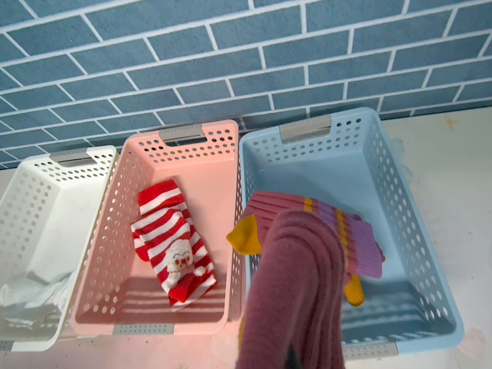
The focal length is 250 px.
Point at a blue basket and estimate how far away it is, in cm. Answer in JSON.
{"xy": [326, 158], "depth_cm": 45.8}
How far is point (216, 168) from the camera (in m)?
0.496
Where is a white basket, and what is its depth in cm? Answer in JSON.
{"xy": [37, 234], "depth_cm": 48.8}
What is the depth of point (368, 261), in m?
0.318
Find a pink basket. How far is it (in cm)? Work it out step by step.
Location: (123, 304)
Opposite edges: (155, 131), (158, 333)
Apparent size = sqrt((158 - 155)^2 + (333 - 131)^2) = 202 px
Physical size: about 30.4 cm
Depth = focal length * physical size / apparent size = 250 * 30.4 / 202 = 37.6 cm
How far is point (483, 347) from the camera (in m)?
0.305
